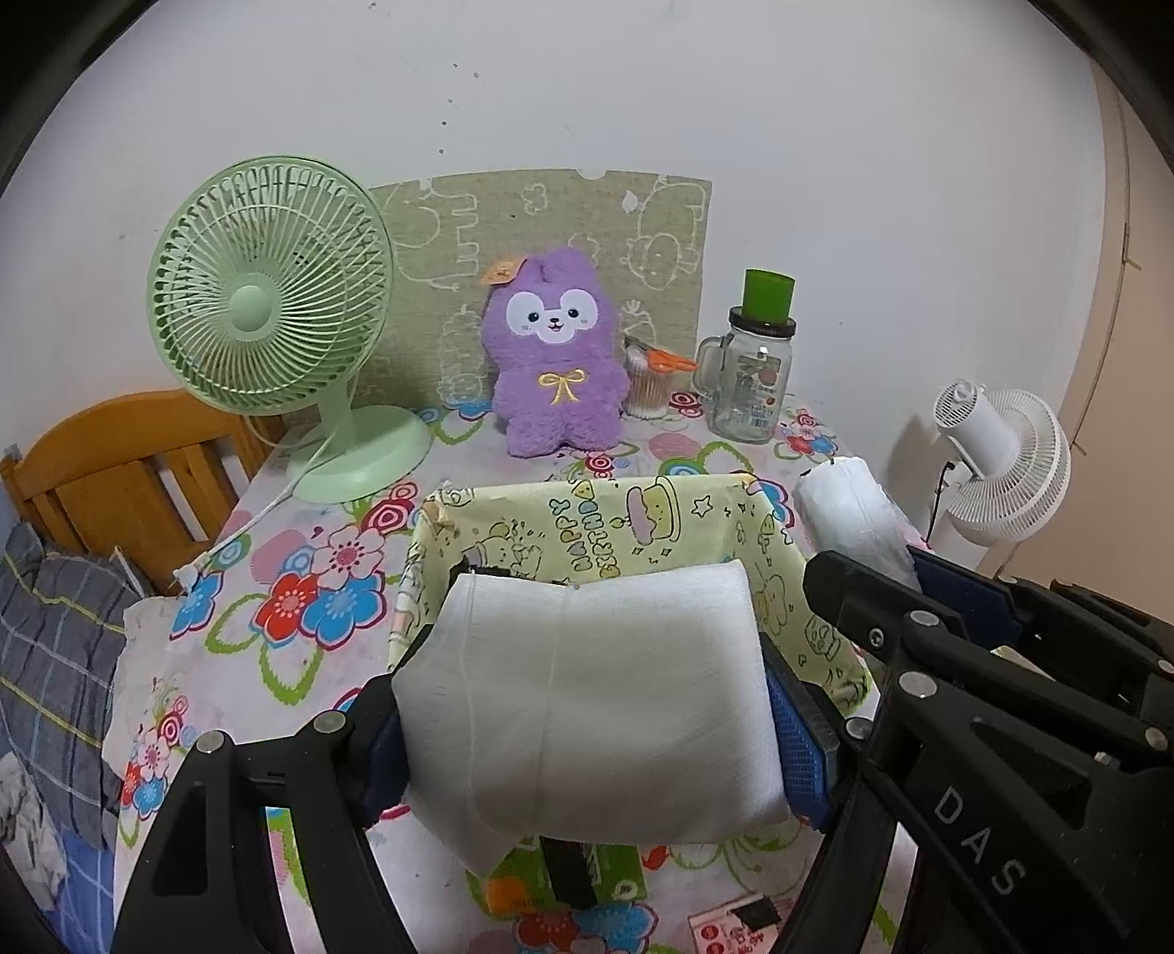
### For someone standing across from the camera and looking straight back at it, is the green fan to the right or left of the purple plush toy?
right

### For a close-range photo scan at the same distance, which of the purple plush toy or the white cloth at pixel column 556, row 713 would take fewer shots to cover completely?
the white cloth

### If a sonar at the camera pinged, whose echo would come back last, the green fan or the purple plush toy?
the purple plush toy

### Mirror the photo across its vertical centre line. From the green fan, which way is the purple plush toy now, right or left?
left

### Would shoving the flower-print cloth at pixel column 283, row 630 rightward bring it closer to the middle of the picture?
yes

